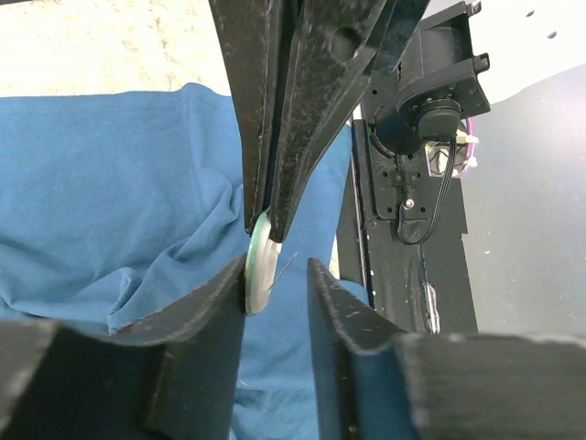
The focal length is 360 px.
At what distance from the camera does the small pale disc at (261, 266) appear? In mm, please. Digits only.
129
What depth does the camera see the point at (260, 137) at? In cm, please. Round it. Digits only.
11
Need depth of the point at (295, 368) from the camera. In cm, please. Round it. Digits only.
28
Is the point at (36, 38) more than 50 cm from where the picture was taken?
No
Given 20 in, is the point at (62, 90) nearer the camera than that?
Yes
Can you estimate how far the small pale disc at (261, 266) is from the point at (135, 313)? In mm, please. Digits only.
123
